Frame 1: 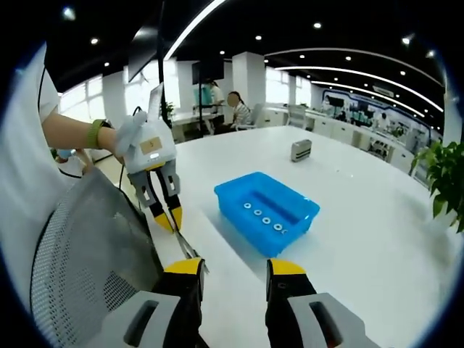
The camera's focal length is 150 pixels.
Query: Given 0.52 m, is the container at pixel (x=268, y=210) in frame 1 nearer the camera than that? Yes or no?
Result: Yes.
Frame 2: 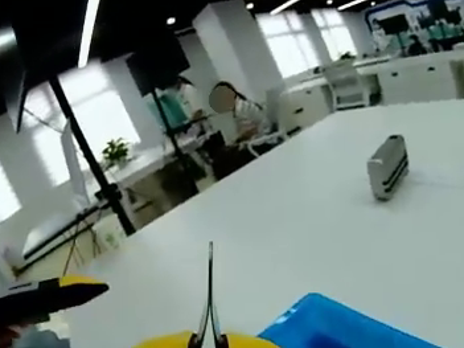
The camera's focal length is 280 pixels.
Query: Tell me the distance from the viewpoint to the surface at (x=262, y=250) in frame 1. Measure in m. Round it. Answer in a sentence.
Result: The surface at (x=262, y=250) in frame 1 has a depth from the camera of 0.22 m.
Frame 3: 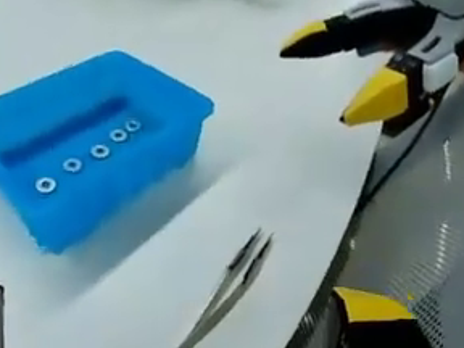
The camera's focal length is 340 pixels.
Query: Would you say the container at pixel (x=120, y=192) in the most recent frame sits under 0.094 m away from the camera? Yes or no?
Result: No.
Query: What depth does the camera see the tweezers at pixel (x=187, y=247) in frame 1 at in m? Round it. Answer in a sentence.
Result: The scene depth at the tweezers at pixel (x=187, y=247) in frame 1 is 0.23 m.
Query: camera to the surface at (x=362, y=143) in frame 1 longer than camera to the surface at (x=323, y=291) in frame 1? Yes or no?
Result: Yes.
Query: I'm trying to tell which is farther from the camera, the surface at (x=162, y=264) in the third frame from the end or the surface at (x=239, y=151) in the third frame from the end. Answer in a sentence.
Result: When the surface at (x=162, y=264) in the third frame from the end and the surface at (x=239, y=151) in the third frame from the end are compared by camera distance, the farther is the surface at (x=239, y=151) in the third frame from the end.
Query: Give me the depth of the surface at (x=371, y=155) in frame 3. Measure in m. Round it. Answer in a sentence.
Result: The distance between the lens and the surface at (x=371, y=155) in frame 3 is 0.36 m.
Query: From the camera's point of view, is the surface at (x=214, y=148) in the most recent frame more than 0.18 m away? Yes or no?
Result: Yes.
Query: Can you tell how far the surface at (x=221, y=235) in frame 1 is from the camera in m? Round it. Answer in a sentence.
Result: Seen from the camera, the surface at (x=221, y=235) in frame 1 lies at a depth of 0.26 m.
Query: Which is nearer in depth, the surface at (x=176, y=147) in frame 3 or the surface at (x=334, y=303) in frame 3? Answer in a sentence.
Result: When the surface at (x=176, y=147) in frame 3 and the surface at (x=334, y=303) in frame 3 are compared by distance to the camera, the closer is the surface at (x=334, y=303) in frame 3.
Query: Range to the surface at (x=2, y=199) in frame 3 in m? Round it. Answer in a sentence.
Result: The picture puts the surface at (x=2, y=199) in frame 3 at a depth of 0.21 m.
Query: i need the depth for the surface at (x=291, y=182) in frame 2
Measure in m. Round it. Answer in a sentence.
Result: The depth of the surface at (x=291, y=182) in frame 2 is 0.61 m.
